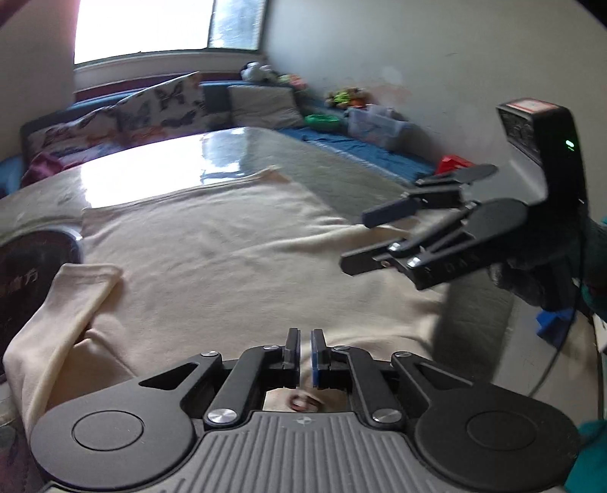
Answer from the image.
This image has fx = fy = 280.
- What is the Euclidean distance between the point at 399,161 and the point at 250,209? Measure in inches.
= 65.0
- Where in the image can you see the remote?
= Not in the image
